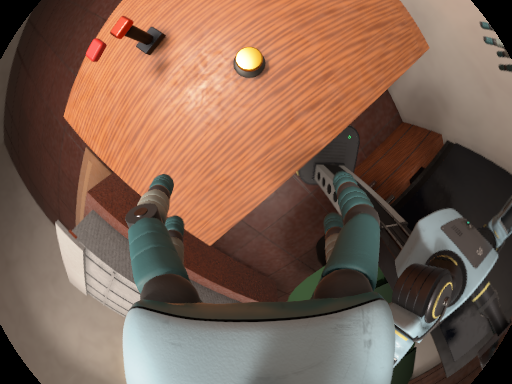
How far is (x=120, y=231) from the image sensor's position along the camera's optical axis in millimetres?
1078

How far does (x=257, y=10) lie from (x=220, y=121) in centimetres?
37.1

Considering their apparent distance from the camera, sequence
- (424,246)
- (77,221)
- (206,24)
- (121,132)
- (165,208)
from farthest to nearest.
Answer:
1. (77,221)
2. (121,132)
3. (206,24)
4. (424,246)
5. (165,208)

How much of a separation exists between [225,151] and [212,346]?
1.705 ft

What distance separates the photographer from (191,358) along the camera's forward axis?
20mm

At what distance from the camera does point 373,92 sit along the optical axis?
0.414 meters

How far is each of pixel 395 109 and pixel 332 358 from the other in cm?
180.7

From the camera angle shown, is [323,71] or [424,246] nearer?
[424,246]

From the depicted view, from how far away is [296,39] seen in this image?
1.144 ft

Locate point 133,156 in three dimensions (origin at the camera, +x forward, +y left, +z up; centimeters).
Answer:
(50.0, 43.4, 12.6)

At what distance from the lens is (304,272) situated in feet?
6.710

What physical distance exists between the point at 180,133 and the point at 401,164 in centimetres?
138.5

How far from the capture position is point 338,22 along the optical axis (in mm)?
305

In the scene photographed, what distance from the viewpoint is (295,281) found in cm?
214.5

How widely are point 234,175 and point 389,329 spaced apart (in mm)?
545

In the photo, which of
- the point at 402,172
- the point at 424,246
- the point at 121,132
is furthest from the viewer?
the point at 402,172

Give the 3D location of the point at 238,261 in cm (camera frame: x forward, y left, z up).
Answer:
(188.1, 20.1, -79.9)

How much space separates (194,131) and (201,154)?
76 millimetres

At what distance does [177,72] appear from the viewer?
385 mm

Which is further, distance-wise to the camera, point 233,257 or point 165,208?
point 233,257

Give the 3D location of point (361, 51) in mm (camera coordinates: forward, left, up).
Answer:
(348, -335, 446)

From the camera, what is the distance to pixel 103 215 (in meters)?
1.002

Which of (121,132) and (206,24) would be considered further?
(121,132)
